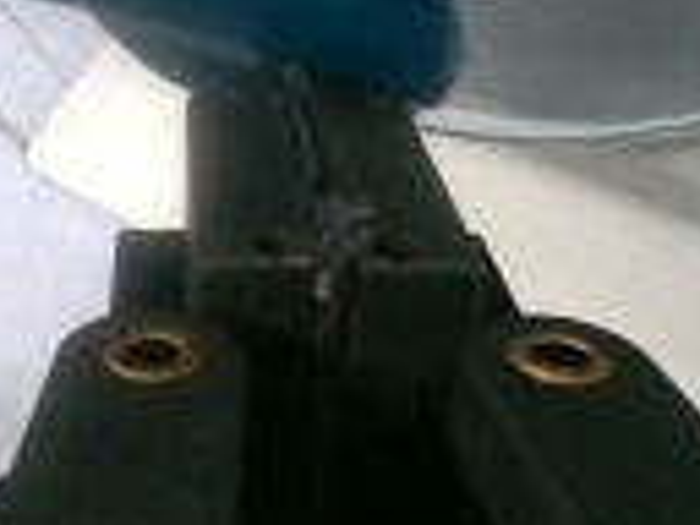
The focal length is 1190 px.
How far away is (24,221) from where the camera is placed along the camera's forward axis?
16.32 inches

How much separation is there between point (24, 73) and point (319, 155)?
14.92 inches

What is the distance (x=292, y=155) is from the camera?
9.1 cm

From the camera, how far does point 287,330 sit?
0.272 ft

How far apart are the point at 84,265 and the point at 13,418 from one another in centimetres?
5.6

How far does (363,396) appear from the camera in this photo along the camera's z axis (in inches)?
3.32

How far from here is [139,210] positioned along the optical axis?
387 mm

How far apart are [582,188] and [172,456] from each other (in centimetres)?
29.7

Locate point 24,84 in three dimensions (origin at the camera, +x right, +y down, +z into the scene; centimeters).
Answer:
(-12.5, -6.8, 44.1)

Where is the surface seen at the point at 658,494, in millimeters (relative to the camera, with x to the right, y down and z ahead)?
(15, 12, 65)

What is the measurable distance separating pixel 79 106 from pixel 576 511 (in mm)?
370

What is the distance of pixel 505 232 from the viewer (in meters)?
0.35

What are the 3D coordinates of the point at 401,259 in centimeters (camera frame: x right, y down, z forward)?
(0.3, 0.0, 8.1)

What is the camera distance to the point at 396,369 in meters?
0.08

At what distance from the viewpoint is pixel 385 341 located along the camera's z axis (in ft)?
0.27

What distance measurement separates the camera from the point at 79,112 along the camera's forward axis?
1.348 feet
